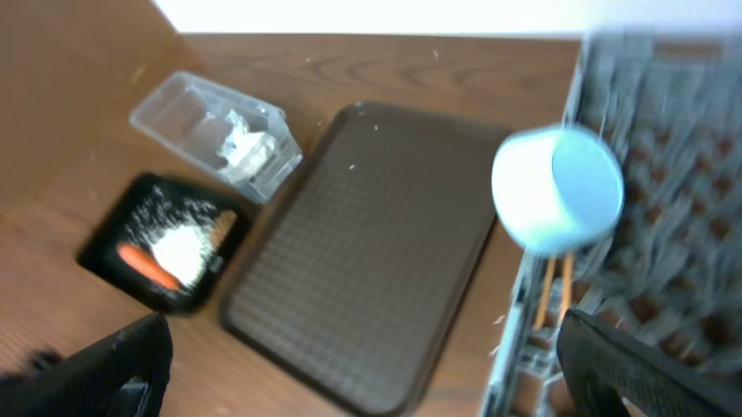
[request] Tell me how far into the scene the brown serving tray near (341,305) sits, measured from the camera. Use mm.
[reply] 469 millimeters.
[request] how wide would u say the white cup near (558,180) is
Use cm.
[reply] 11.3 centimeters.
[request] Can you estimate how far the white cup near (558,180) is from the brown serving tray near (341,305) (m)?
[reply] 0.290 meters.
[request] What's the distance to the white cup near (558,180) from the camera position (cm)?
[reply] 29.5 centimeters.
